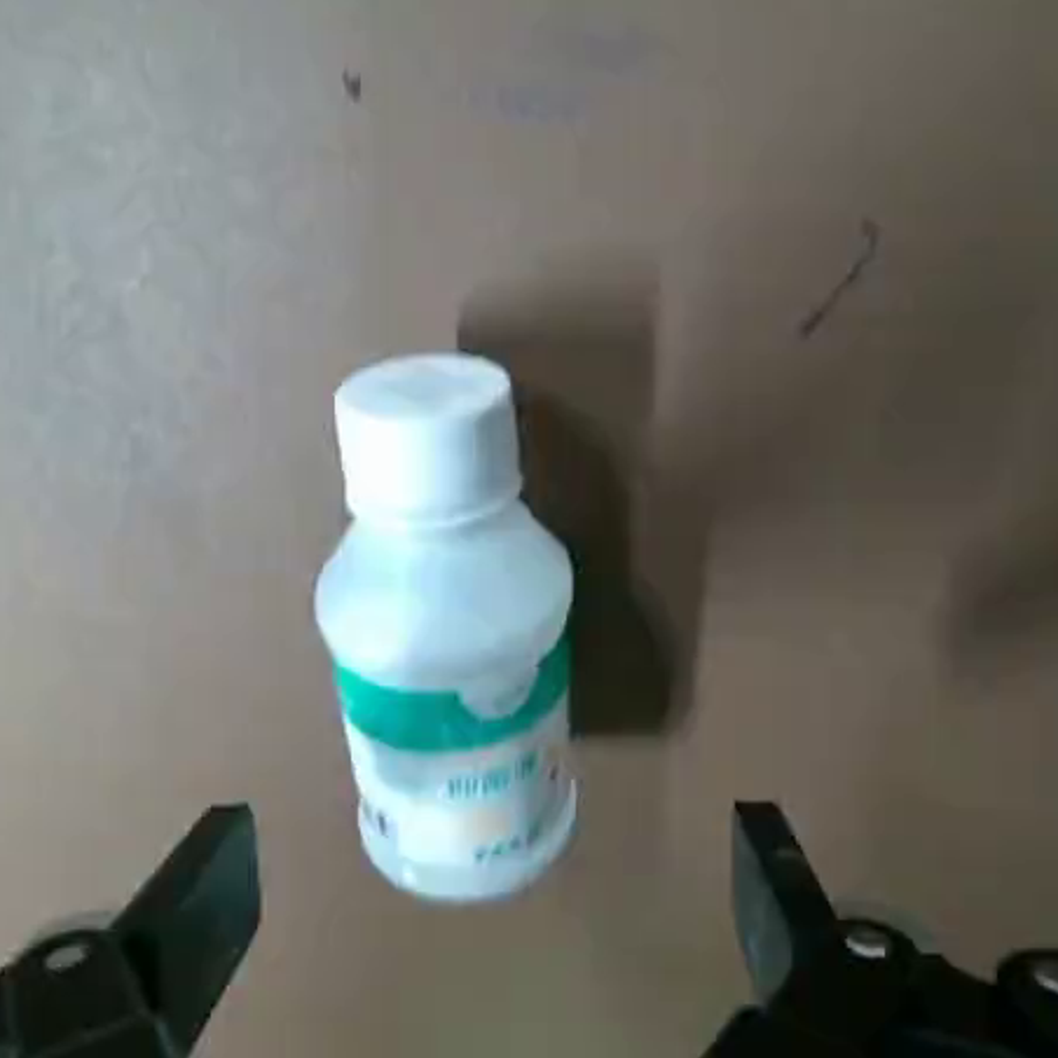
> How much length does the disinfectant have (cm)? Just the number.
10.4
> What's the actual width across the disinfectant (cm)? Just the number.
4.3
